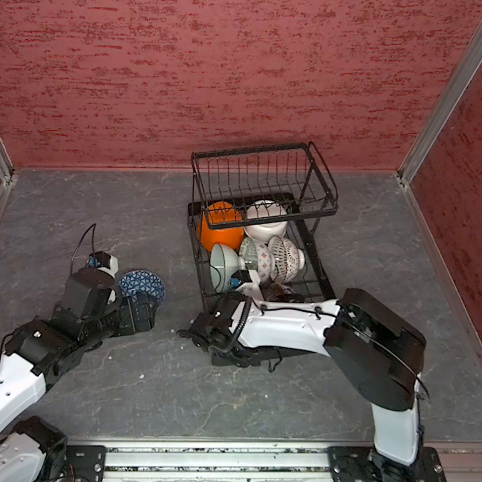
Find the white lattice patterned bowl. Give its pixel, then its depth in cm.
(286, 258), 92.2 cm
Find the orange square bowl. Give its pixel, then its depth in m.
(233, 238), 1.003 m
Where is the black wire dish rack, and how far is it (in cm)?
(233, 190), 92.7 cm
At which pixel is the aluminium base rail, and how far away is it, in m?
(131, 468), 0.764 m
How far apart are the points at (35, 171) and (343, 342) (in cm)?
101.7
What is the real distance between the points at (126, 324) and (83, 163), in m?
0.677
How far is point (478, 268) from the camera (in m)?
0.985
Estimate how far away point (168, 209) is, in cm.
115.5
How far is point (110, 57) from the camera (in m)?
0.984
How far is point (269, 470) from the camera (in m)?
0.765
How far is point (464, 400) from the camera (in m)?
0.842
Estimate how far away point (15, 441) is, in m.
0.629
